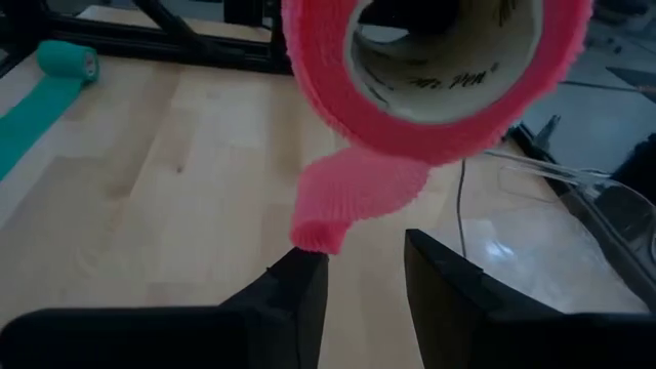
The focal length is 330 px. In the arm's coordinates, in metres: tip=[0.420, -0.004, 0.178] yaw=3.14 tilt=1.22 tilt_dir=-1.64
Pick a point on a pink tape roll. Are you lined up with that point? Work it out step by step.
Pink tape roll: pixel (422, 106)
Where the gripper would land if lowered vertically: (363, 242)
Gap right in the picture ≈ -0.001 m
Gap up in the picture ≈ -0.009 m (measured in the arm's xy plane; from this camera angle, the point appears above the landing spot)
Picture right, in the arm's axes = (cos(yaw), sin(yaw)) = (cos(3.14), sin(3.14)) = (-1.000, 0.002)
Picture up, in the arm's axes = (-sin(yaw), cos(yaw)) = (-0.002, -1.000)
Move = gap right * picture right + gap up * picture up = -0.001 * (-1.000, 0.002) + (-0.009) * (-0.002, -1.000) = (0.001, 0.009) m
Target = tip + move = (0.420, -0.004) + (0.001, 0.009) = (0.421, 0.005) m
Distance to move = sqrt(0.001^2 + 0.009^2) = 0.009 m
Lined up (within 0.02 m)? 0.009 < 0.02, so yes
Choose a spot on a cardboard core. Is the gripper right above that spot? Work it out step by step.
Cardboard core: pixel (432, 77)
Where the gripper would land if lowered vertically: (363, 242)
Gap right in the picture ≈ 0.004 m
Gap up in the picture ≈ 0.004 m
Picture right, in the arm's axes = (cos(yaw), sin(yaw)) = (cos(3.14), sin(3.14)) = (-1.000, 0.002)
Picture up, in the arm's axes = (-sin(yaw), cos(yaw)) = (-0.002, -1.000)
Move = gap right * picture right + gap up * picture up = 0.004 * (-1.000, 0.002) + 0.004 * (-0.002, -1.000) = (-0.004, -0.004) m
Target = tip + move = (0.420, -0.004) + (-0.004, -0.004) = (0.416, -0.008) m
Distance to move = sqrt((-0.004)^2 + (-0.004)^2) = 0.006 m
Lined up (within 0.02 m)? 0.006 < 0.02, so yes
